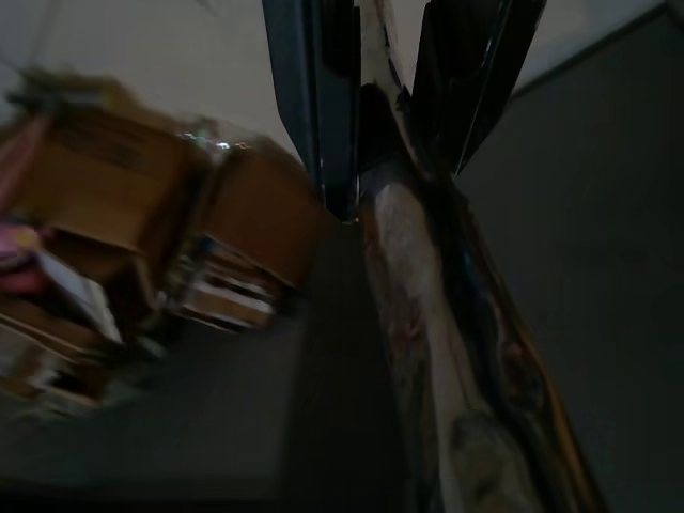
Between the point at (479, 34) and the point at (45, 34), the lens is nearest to the point at (479, 34).
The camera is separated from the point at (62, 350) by 0.936m.
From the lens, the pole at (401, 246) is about 0.062m away.
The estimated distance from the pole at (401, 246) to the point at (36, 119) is 1.089m.
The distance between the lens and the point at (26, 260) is 0.958m.
